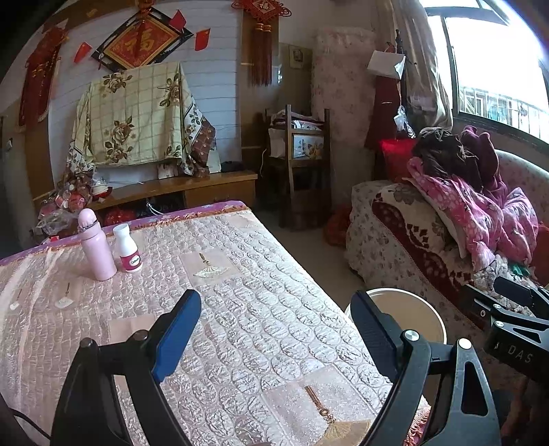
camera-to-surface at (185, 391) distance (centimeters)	19.4
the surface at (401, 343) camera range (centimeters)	6.3
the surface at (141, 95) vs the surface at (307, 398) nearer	surface at (307, 398)
